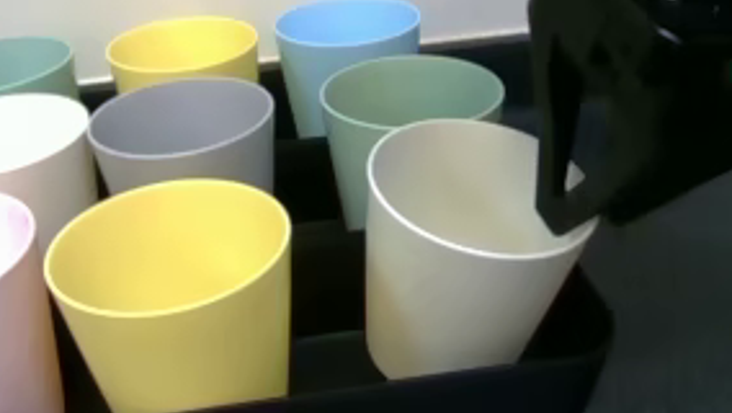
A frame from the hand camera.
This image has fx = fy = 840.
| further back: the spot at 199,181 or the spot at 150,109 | The spot at 150,109 |
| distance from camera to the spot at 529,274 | 0.26 m |
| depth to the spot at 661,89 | 0.19 m |
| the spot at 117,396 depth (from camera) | 0.25 m |
